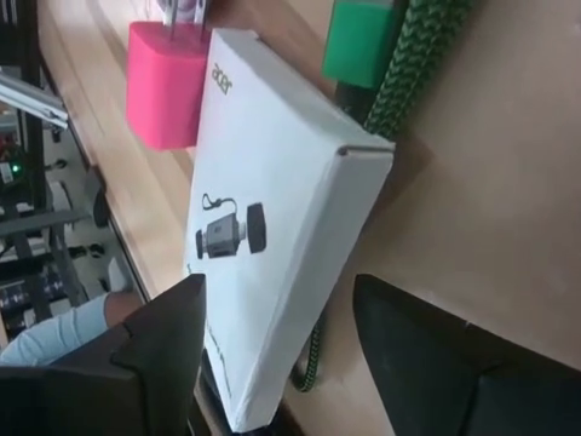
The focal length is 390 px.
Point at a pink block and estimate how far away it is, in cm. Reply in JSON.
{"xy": [167, 61], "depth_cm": 13.4}
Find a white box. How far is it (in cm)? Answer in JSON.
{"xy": [292, 167], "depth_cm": 8.9}
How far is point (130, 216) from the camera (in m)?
0.296
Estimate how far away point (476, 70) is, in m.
0.084
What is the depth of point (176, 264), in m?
0.242
